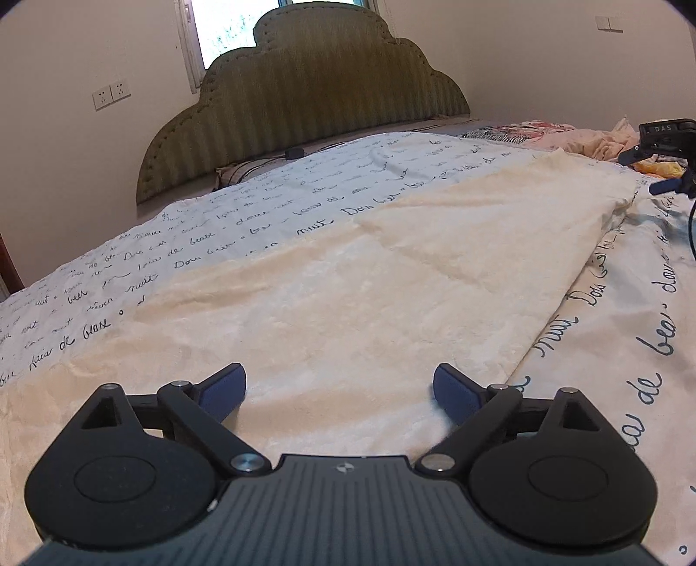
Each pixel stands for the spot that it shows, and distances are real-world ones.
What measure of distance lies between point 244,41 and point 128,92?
60.8cm

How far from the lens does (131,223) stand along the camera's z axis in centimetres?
121.8

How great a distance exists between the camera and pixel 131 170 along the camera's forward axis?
1129 mm

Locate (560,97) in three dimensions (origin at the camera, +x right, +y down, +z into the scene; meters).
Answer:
(1.311, -1.176, 1.363)

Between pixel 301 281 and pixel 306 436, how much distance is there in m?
0.126

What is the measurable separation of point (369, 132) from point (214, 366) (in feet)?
5.613

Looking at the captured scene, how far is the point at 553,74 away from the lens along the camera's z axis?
1.314 meters

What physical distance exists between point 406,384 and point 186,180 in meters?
1.419

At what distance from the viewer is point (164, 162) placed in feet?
3.830

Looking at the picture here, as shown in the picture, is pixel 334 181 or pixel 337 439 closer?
pixel 337 439

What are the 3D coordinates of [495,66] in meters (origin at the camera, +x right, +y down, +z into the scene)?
(1.033, -1.536, 1.629)

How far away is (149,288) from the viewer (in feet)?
1.005

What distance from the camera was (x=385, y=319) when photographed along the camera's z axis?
0.666ft

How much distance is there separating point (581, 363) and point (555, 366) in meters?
0.016

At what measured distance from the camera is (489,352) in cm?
16.0

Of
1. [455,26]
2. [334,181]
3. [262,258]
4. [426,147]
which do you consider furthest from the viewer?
[455,26]

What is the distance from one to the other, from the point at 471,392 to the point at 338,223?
25.5cm

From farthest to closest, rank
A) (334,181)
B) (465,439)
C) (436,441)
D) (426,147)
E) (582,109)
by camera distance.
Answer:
1. (582,109)
2. (426,147)
3. (334,181)
4. (436,441)
5. (465,439)

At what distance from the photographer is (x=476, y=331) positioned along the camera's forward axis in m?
0.177

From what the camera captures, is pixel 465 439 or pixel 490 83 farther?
pixel 490 83

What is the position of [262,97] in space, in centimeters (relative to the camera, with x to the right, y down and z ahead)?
(-37.5, -90.4, 127.8)

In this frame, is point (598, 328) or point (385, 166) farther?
point (385, 166)

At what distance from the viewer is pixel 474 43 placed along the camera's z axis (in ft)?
5.384
